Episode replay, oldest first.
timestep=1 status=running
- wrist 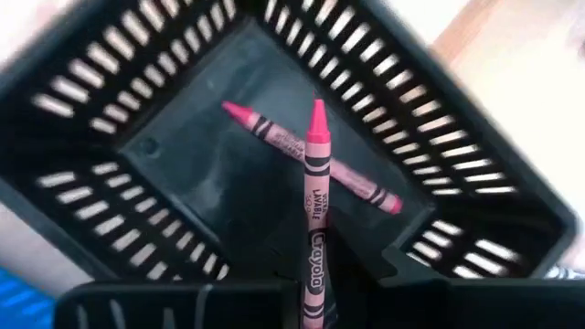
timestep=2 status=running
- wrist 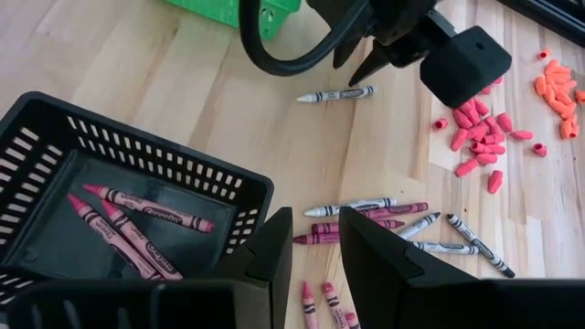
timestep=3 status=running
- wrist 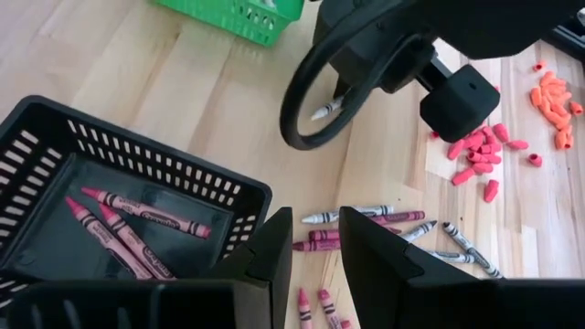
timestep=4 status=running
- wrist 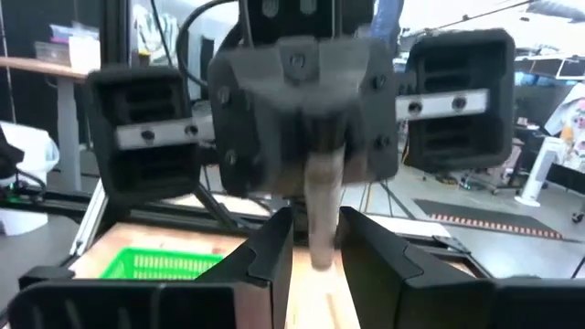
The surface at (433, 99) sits 0.14 meters from the camera.
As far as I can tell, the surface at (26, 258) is 1.56 meters from the camera.
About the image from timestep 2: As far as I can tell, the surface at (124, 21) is 0.25 meters from the camera.
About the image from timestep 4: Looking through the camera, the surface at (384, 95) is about 0.12 meters away.
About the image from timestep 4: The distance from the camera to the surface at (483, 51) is 0.13 meters.
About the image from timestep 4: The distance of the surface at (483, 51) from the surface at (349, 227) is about 0.11 meters.
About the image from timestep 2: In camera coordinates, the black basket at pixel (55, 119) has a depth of 0.18 meters.
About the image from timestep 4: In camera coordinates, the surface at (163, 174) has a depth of 0.15 meters.
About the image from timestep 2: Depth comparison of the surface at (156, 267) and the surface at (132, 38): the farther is the surface at (132, 38).
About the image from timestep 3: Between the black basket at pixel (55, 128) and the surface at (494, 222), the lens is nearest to the black basket at pixel (55, 128).
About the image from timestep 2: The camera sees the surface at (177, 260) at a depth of 0.21 meters.
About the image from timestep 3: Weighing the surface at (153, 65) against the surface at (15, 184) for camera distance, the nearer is the surface at (15, 184).
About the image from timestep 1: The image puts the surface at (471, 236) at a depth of 0.12 meters.
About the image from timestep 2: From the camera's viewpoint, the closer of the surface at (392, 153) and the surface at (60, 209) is the surface at (60, 209).
